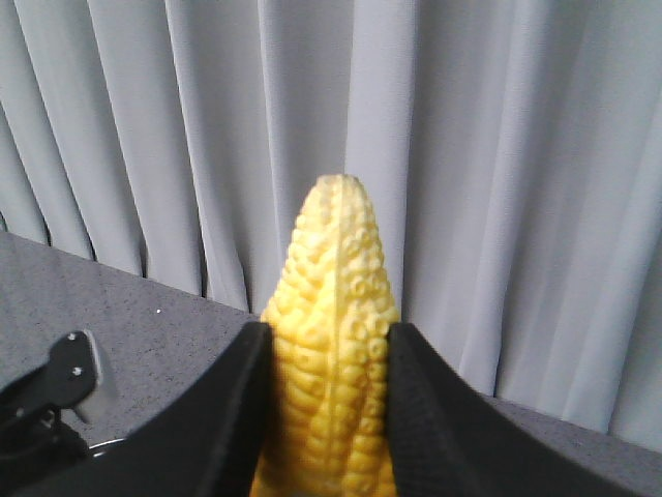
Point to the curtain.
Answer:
(497, 155)

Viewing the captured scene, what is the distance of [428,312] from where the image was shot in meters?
0.666

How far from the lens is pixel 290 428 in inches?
2.92

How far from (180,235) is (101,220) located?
0.556 feet

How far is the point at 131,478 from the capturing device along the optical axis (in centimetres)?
6.1

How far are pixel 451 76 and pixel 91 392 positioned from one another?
0.412 metres

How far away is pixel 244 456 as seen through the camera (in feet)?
0.217

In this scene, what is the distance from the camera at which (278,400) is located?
0.271ft

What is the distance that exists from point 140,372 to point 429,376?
683 millimetres

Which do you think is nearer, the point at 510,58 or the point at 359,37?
the point at 510,58

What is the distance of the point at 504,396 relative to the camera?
0.638m

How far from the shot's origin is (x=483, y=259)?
56.2 cm

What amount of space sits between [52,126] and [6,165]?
19.8cm

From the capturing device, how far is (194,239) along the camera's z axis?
0.792 m

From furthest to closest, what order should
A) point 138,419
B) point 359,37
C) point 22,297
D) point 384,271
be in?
point 22,297 → point 138,419 → point 359,37 → point 384,271

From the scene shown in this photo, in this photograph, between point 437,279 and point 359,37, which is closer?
point 359,37

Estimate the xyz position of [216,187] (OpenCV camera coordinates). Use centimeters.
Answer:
(-15.9, -6.2, 71.0)

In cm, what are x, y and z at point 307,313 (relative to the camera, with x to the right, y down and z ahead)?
(-0.5, 1.7, 10.5)
